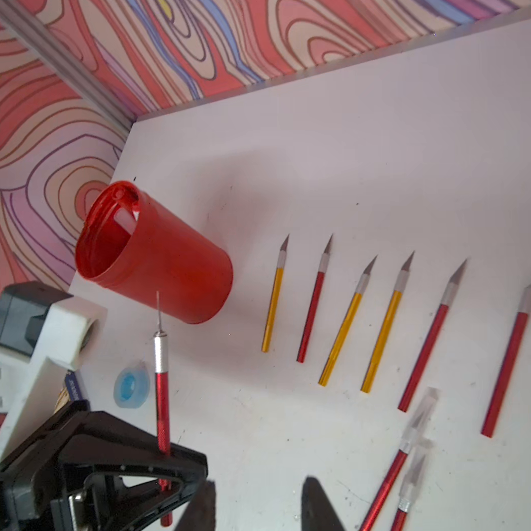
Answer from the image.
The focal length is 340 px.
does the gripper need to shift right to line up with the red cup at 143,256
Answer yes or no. No
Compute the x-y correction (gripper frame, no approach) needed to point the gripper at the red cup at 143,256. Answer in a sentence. The in-plane displacement from the gripper axis to the red cup at 143,256 amounts to 116 mm to the left and 22 mm down.
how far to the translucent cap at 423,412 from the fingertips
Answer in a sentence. Distance from the claw tips to the translucent cap at 423,412 is estimated at 235 mm.
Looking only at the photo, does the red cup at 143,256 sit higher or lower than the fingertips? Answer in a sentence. The red cup at 143,256 is higher in the photo.
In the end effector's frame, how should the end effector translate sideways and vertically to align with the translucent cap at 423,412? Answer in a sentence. Aligning the claw with the translucent cap at 423,412 in the gripper's own frame takes 135 mm to the right and 115 mm down.
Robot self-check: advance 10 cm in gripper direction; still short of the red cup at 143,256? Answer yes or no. Yes
